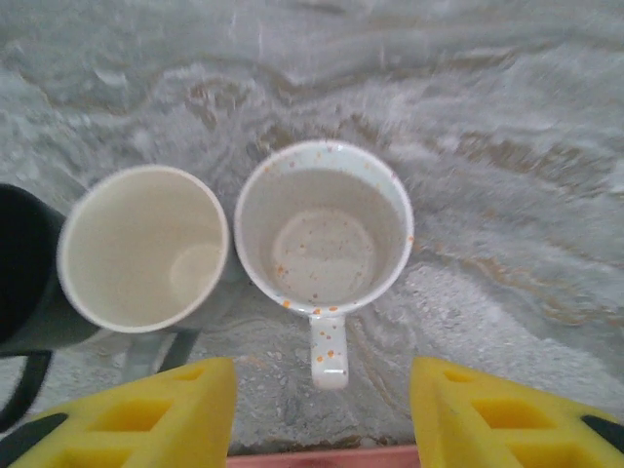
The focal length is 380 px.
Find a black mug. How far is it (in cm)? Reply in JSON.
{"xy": [40, 324], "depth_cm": 17.9}
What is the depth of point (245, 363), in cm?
26.1
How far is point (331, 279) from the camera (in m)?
0.28
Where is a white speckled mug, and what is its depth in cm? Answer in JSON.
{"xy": [324, 218], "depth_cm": 28.6}
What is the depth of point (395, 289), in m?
0.27
